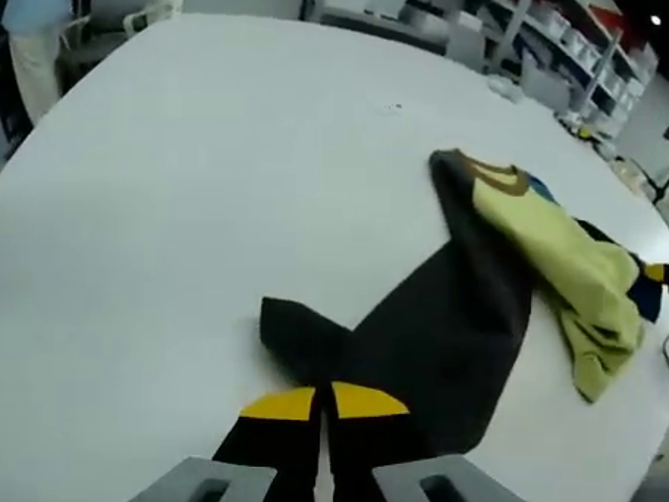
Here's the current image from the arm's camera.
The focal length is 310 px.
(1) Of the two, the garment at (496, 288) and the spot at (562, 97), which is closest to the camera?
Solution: the garment at (496, 288)
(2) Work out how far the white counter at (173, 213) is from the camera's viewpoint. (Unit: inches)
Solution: 7.8 in
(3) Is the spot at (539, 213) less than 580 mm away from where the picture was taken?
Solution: yes
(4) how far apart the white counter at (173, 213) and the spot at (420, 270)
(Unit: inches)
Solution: 7.1 in
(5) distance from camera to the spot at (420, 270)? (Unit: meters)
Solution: 0.218 m
